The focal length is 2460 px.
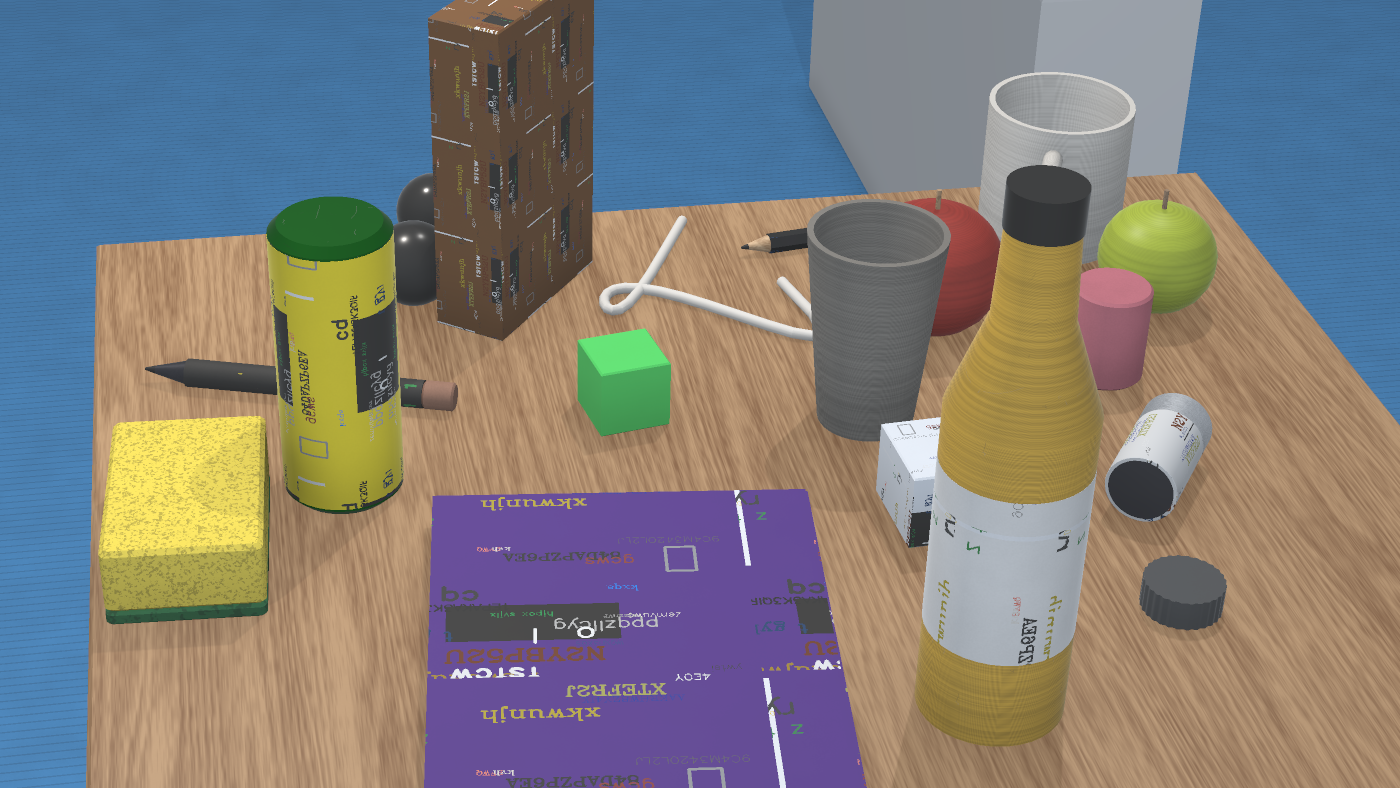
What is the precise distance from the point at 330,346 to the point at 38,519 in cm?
137.0

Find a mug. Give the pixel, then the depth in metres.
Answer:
(1068, 150), 1.261 metres

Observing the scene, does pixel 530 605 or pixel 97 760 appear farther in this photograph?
pixel 530 605

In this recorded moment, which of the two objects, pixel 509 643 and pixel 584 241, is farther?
pixel 584 241

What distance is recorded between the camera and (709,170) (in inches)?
117.03

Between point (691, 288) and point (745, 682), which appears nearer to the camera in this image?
point (745, 682)

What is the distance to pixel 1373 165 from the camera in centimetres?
303.7

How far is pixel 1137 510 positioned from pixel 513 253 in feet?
1.073

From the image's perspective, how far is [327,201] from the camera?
1.047 m

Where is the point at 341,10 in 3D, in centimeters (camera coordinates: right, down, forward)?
(-48.8, -52.2, 335.1)

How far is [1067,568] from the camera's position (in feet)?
3.039

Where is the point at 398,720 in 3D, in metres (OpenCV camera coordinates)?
(-0.118, 0.128, 0.965)

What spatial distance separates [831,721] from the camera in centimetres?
95.2

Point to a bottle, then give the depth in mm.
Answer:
(1014,484), 897 mm

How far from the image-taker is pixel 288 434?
3.505 ft

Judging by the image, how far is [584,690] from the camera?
0.964 m

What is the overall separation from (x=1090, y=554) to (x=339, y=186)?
6.413 feet

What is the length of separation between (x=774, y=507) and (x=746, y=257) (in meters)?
0.251

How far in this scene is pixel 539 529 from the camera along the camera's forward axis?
1056mm
